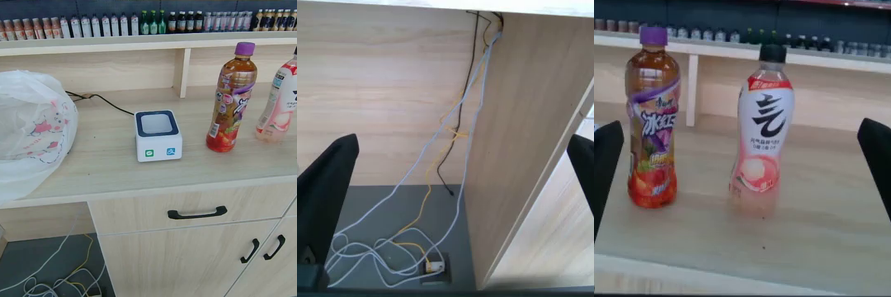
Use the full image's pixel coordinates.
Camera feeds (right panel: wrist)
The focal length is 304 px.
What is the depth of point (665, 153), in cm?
36.2
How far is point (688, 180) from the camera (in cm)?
45.9
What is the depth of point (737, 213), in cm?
39.8
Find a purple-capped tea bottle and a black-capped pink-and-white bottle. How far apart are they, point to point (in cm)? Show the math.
Purple-capped tea bottle: at (653, 115), depth ≈ 33.4 cm
Black-capped pink-and-white bottle: at (763, 130), depth ≈ 34.6 cm
Offset across the image ≈ 12.5 cm
Depth offset = 34.6 - 33.4 = 1.2 cm
Distance = sqrt(offset across the image^2 + depth offset^2) = sqrt(12.5^2 + 1.2^2) = 12.6 cm
